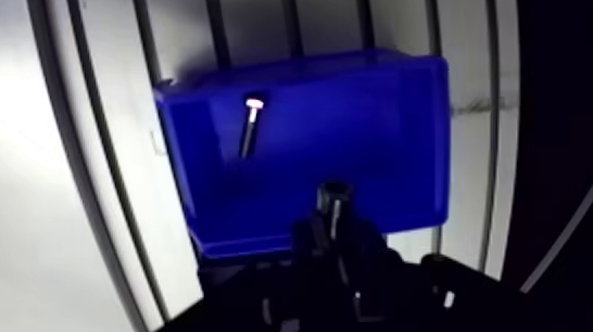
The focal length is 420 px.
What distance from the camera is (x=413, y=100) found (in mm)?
260

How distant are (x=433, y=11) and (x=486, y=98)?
0.077 m

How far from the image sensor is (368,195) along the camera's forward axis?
0.913 feet

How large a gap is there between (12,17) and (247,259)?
255 millimetres

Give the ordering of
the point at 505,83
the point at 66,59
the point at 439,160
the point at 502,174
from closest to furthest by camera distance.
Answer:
1. the point at 439,160
2. the point at 66,59
3. the point at 505,83
4. the point at 502,174

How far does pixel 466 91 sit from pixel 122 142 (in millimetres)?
262

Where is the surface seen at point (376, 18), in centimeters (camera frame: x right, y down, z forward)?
(5.6, -10.1, 27.2)

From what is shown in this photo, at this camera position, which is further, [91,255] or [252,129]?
[91,255]

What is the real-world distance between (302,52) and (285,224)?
4.63 inches

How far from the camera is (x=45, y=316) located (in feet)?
1.098

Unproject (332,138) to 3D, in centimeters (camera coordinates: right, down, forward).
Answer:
(2.6, -2.0, 29.9)

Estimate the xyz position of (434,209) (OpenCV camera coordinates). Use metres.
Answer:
(0.087, 0.027, 0.249)

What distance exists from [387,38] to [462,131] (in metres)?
0.094

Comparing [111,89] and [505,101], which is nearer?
[111,89]

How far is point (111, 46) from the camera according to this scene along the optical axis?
26.4cm

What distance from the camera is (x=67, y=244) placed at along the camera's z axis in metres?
0.306

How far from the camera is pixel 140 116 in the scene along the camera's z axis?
0.285 meters

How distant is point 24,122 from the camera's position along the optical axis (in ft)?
0.865

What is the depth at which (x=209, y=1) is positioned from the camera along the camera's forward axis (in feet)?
0.866

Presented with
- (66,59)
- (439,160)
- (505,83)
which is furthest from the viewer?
(505,83)

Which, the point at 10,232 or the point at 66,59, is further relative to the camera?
the point at 10,232

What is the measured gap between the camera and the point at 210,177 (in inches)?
11.38

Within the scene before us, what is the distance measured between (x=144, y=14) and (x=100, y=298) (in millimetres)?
245
